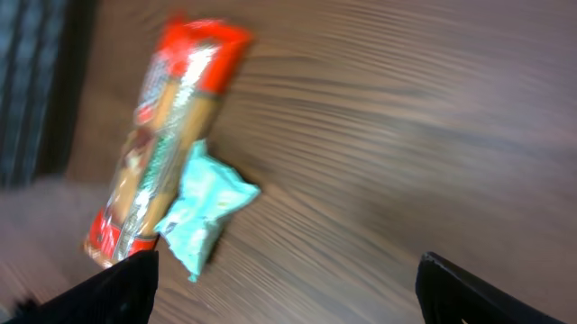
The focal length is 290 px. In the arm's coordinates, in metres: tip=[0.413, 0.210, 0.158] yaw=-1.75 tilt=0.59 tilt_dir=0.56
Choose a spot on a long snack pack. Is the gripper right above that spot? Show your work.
Long snack pack: pixel (203, 44)
Spot straight below the gripper: (368, 202)
Offset right in the image ~ -0.152 m
Offset up in the image ~ 0.146 m
Image right, in the arm's axes = (cos(yaw), sin(yaw)) = (cos(-1.75), sin(-1.75)) = (-0.178, -0.984)
Image up, in the arm's axes = (-sin(yaw), cos(yaw)) = (0.984, -0.178)
Move = offset right * image right + offset up * image up = -0.152 * (-0.178, -0.984) + 0.146 * (0.984, -0.178) = (0.171, 0.124) m
Target = tip + move = (0.413, 0.210) + (0.171, 0.124) = (0.584, 0.334) m
Length of the move = sqrt(0.171**2 + 0.124**2) = 0.211 m
Lined up (within 0.02 m)? 0.211 >= 0.02, so no
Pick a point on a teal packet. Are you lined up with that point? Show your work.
Teal packet: pixel (215, 193)
Spot straight below the gripper: (368, 202)
Offset right in the image ~ -0.136 m
Offset up in the image ~ 0.003 m
Image right, in the arm's axes = (cos(yaw), sin(yaw)) = (cos(-1.75), sin(-1.75)) = (-0.178, -0.984)
Image up, in the arm's axes = (-sin(yaw), cos(yaw)) = (0.984, -0.178)
Move = offset right * image right + offset up * image up = -0.136 * (-0.178, -0.984) + 0.003 * (0.984, -0.178) = (0.027, 0.133) m
Target = tip + move = (0.413, 0.210) + (0.027, 0.133) = (0.440, 0.343) m
Length of the move = sqrt(0.027**2 + 0.133**2) = 0.136 m
Lined up (within 0.02 m)? 0.136 >= 0.02, so no
